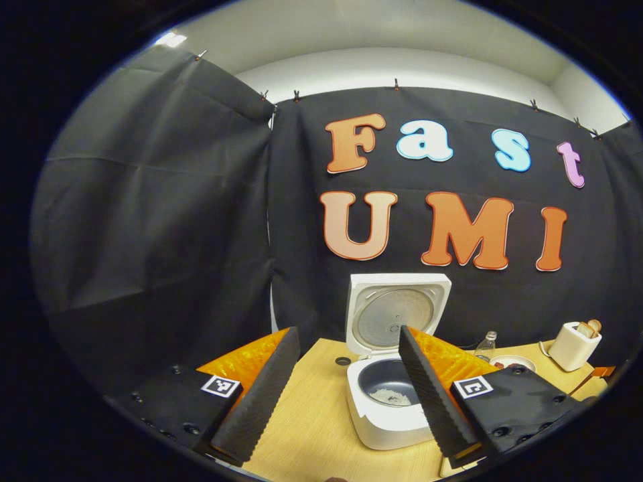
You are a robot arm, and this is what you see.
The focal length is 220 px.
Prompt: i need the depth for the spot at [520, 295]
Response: About 565mm

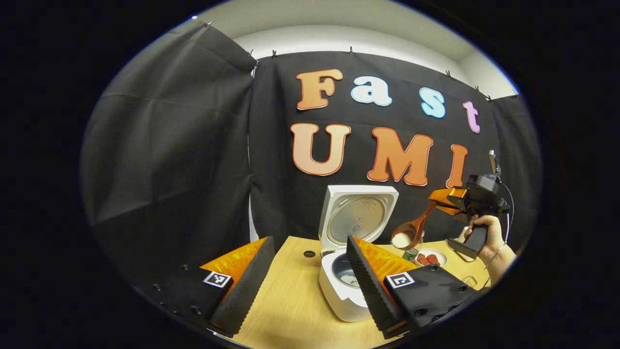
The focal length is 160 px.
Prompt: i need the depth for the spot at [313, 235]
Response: About 921mm

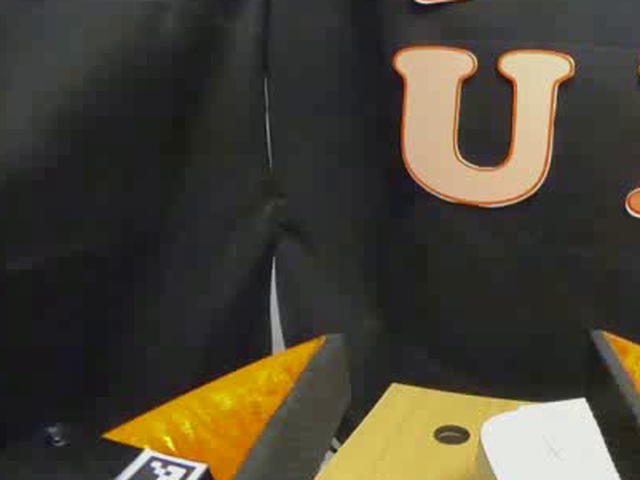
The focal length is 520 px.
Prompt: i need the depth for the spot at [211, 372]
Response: About 981mm

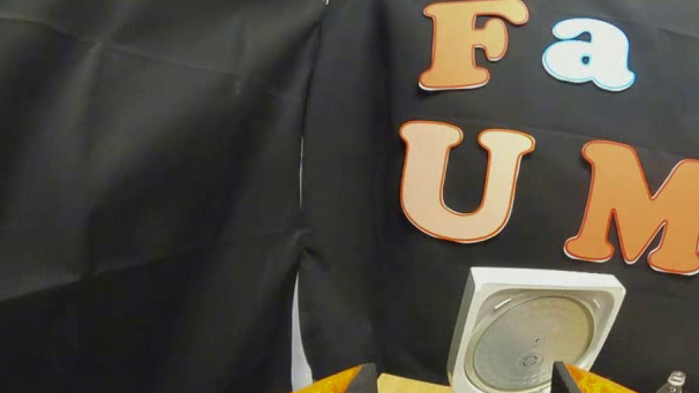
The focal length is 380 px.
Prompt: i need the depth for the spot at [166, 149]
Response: About 640mm

